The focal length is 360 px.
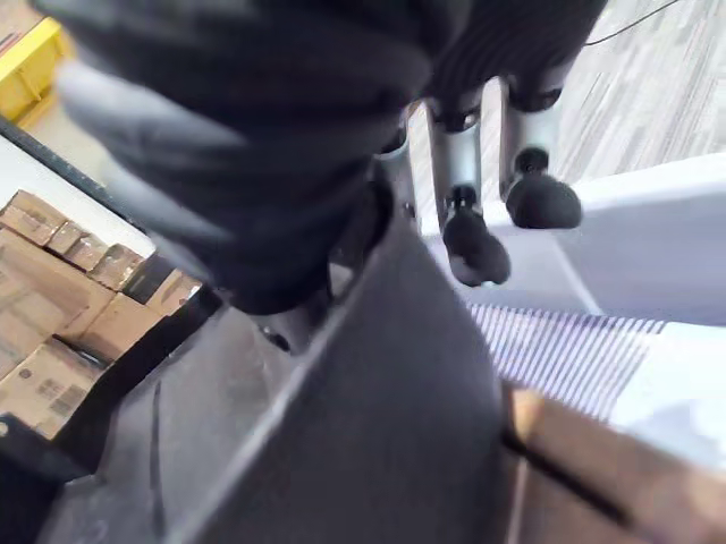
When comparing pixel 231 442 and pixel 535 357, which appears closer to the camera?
pixel 231 442

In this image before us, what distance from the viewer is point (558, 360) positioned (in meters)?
0.169

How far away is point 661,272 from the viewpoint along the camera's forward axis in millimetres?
143

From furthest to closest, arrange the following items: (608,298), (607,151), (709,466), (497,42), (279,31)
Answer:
(607,151), (608,298), (709,466), (497,42), (279,31)

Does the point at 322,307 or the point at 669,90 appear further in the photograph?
the point at 669,90

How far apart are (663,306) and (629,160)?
91.0 cm

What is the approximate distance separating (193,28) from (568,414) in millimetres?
88

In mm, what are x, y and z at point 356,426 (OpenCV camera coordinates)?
(2, 25, 66)

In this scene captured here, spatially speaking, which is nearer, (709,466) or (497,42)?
(497,42)

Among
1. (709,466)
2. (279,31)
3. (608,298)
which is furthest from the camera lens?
(608,298)

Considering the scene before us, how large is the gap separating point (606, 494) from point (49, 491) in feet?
0.661

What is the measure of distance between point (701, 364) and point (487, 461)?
0.381ft

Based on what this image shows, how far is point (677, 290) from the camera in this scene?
14.1 cm

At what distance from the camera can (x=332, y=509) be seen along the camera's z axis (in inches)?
2.39

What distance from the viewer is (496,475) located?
78 mm

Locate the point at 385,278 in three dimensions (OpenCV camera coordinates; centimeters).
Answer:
(0.8, -0.2, 7.5)

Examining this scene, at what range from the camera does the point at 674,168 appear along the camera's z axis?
0.132 meters

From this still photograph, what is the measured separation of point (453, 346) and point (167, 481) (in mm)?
97

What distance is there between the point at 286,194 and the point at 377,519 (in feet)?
0.194

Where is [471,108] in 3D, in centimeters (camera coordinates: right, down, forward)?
(3.7, -5.3, 10.5)

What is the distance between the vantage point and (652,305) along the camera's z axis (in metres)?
0.150

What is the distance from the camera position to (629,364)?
0.491ft

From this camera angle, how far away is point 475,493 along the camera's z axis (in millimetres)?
76
